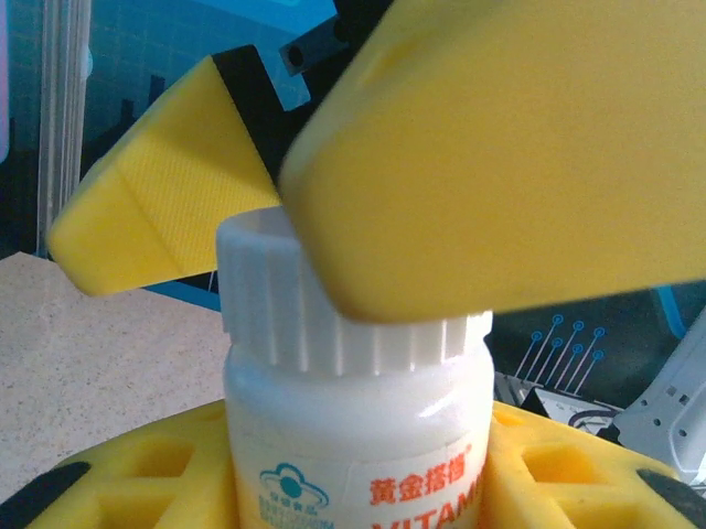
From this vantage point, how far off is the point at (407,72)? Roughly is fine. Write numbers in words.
Thirty-two millimetres.
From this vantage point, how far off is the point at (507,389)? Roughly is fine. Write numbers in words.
Six hundred eighty-eight millimetres.
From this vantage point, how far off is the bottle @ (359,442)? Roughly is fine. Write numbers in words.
Fifty-four millimetres.
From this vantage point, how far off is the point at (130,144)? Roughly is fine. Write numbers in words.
Ninety-seven millimetres.
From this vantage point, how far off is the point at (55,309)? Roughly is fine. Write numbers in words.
Five hundred forty-nine millimetres.
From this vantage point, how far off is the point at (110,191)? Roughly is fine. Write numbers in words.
Ninety-one millimetres.
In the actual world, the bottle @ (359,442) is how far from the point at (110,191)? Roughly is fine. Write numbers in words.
Seventy-four millimetres.
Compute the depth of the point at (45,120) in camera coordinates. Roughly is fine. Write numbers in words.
Six hundred millimetres.
